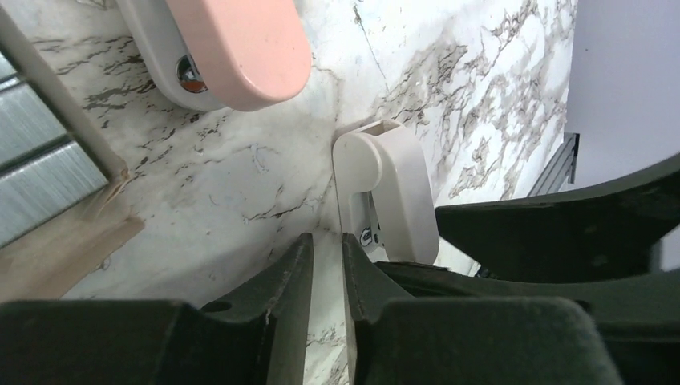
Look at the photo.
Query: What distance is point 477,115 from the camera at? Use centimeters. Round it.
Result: 26 cm
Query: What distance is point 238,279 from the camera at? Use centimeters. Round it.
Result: 13 cm
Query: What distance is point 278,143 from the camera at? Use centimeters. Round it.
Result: 13 cm
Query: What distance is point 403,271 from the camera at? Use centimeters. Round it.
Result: 13 cm
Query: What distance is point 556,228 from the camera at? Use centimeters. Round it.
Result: 15 cm
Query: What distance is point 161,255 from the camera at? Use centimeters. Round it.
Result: 11 cm
